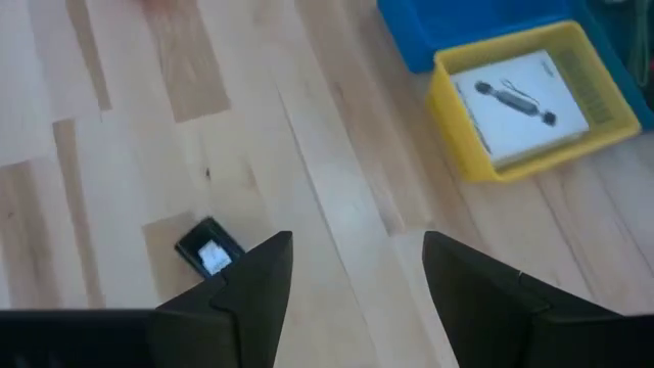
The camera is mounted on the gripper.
Which way should the end effector shift to line up with the yellow bin at [559, 37], left or right?
right
How far vertically does the yellow bin at [559, 37] sit from the gripper's forward line, in the gripper's own frame in inches? Roughly is fine. Use signs: + is down.
-3
From the fingertips, how far forward (along the gripper axis) is the yellow bin at [559, 37] in inches? Roughly is fine.
9
